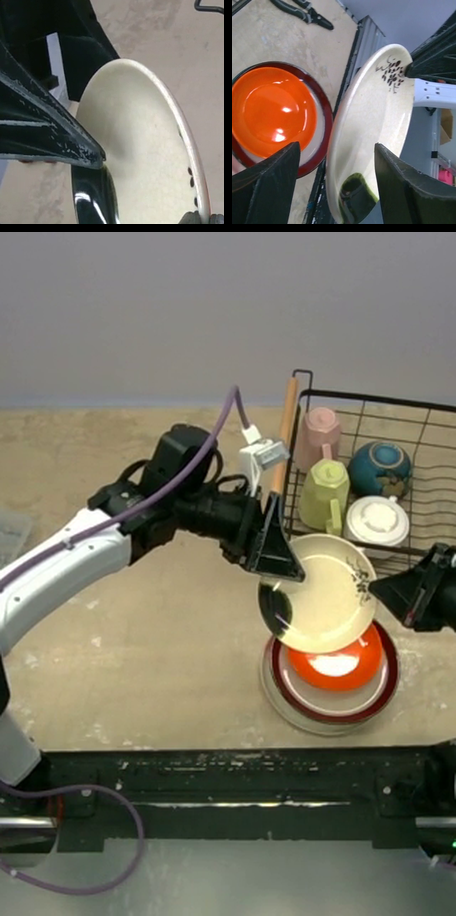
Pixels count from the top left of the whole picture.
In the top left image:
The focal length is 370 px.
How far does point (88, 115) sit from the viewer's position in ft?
0.796

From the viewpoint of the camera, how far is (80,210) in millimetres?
256

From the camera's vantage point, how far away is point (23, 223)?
76.0cm

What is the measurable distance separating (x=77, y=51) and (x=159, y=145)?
0.109 meters

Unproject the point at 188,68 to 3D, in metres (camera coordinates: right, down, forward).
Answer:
(0.117, -0.068, 0.561)

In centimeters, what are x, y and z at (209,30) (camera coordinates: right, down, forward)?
(14.9, -12.7, 55.3)

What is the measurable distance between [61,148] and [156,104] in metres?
0.064

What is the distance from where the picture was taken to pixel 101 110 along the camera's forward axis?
23.2 centimetres

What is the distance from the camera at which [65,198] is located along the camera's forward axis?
27.01 inches

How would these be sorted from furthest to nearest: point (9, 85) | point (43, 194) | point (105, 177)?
point (43, 194) > point (105, 177) > point (9, 85)

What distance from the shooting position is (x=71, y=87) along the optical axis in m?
0.286

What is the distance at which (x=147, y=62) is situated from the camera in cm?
63.8

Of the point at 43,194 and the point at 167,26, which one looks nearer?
the point at 167,26

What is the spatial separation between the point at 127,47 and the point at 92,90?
1.580 feet

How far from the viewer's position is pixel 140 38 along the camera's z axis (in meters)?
0.676

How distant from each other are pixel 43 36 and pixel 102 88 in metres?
0.074

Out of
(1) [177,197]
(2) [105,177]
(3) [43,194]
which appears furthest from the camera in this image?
(3) [43,194]

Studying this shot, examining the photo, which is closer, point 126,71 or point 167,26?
point 126,71

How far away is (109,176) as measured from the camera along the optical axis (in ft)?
0.800

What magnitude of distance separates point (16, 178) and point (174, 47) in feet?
1.481

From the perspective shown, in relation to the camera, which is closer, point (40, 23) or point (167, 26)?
point (40, 23)

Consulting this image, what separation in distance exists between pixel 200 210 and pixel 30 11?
0.182m

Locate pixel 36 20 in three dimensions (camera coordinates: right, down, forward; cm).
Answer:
(-4.7, -6.0, 26.4)
